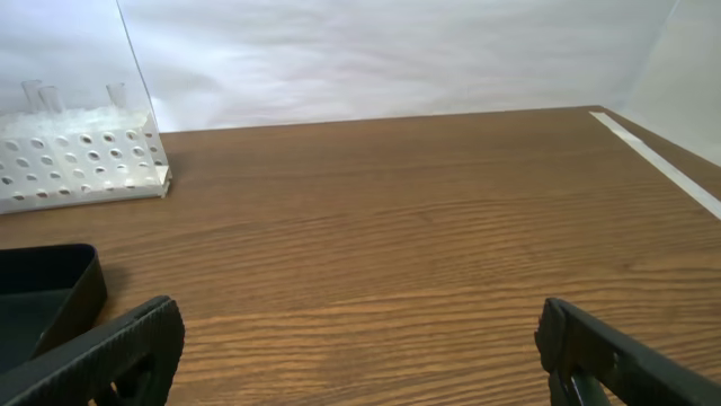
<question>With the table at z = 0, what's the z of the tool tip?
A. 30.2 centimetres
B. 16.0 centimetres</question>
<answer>B</answer>
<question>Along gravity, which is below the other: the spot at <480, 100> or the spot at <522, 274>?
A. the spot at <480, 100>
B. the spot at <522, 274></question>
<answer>B</answer>
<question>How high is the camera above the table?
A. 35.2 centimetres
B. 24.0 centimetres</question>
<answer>B</answer>
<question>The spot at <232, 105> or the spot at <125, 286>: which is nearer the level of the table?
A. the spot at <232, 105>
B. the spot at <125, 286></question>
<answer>B</answer>
